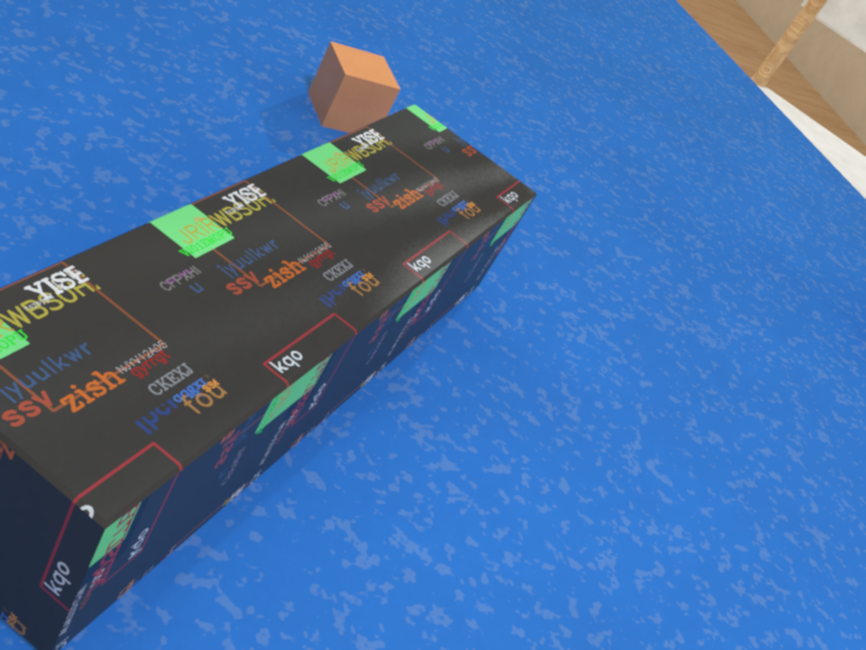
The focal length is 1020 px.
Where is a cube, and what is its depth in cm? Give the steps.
Position in the image: (352, 88)
Edge pixels: (336, 129), (370, 53)
Apparent span = √((370 - 336)² + (129 - 53)²) = 83 px
Actual span ≈ 3.2 cm
Distance = focal length · actual span / apparent span = 1020 · 3.2 / 83 = 39.3 cm
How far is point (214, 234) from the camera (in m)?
0.23
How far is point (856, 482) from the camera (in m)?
0.36
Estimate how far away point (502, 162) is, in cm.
42.5
